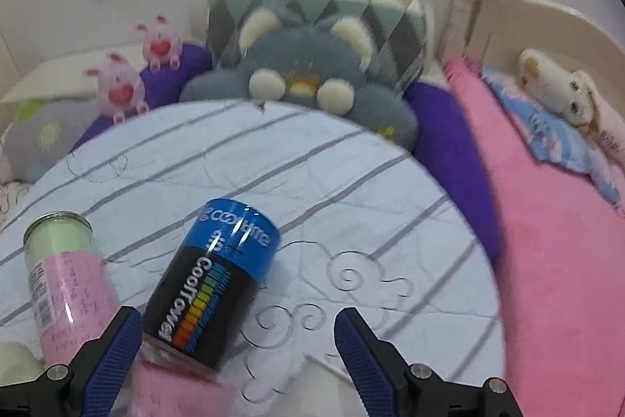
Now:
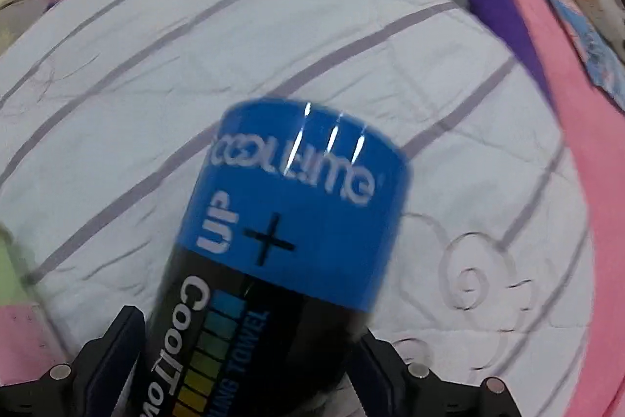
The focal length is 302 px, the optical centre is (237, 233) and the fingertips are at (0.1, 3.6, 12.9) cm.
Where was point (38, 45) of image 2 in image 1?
[114, 145]
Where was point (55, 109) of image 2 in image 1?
[127, 184]
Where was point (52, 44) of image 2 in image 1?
[125, 147]
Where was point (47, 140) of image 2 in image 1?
[121, 198]
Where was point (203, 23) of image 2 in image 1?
[211, 152]
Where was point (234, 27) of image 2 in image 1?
[227, 155]
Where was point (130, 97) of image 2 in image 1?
[171, 185]
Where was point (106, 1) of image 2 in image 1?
[158, 129]
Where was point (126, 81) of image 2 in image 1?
[169, 177]
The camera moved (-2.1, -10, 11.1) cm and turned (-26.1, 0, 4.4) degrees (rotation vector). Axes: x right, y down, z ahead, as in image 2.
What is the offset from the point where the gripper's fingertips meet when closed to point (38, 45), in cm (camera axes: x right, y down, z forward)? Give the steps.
In image 1: (114, 145)
Lens distortion: too large to triangulate
Depth ≈ 15.1 cm
Right of the camera ≈ -14.6 cm
Down from the camera ≈ -13.8 cm
From the fingertips = (right, down, depth) - fingertips = (-14.6, -13.8, 15.1) - (0.1, 3.6, 12.9) = (-14.7, -17.4, 2.2) cm
Between the fingers? no
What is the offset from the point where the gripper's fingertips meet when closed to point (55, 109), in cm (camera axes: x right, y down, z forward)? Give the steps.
In image 1: (127, 184)
Lens distortion: too large to triangulate
Depth ≈ 14.1 cm
Right of the camera ≈ -10.6 cm
Down from the camera ≈ -7.2 cm
From the fingertips = (right, down, depth) - fingertips = (-10.6, -7.2, 14.1) - (0.1, 3.6, 12.9) = (-10.7, -10.8, 1.2) cm
Between the fingers? no
